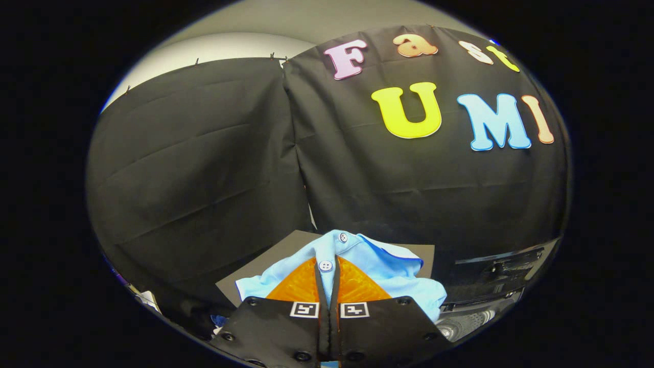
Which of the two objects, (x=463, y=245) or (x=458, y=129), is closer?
(x=458, y=129)

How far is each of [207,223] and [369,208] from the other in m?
0.789

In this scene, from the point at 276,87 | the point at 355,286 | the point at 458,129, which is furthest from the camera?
the point at 276,87

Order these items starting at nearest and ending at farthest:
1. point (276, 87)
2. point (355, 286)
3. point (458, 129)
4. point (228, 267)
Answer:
point (355, 286) < point (458, 129) < point (228, 267) < point (276, 87)

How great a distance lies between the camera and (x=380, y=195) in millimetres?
809

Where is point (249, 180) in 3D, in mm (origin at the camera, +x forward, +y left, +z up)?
(707, 379, 55)

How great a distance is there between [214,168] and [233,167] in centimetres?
9.4

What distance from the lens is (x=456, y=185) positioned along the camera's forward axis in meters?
0.592

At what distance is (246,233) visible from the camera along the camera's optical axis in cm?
69.2

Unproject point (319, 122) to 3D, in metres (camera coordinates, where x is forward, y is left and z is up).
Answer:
(0.810, 0.067, 0.414)

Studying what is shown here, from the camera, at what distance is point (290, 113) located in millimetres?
851

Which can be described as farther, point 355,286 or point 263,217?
point 263,217

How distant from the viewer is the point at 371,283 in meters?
0.091

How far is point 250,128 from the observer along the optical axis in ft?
2.270

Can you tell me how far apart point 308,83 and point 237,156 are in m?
0.619

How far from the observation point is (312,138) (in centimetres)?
84.3

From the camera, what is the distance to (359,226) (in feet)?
2.974

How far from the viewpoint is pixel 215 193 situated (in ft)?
1.938

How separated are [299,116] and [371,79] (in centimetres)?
45.3

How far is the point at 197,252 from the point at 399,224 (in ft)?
3.271

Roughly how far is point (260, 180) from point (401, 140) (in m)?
0.690

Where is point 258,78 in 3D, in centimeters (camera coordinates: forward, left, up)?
(68.9, 43.1, 75.6)
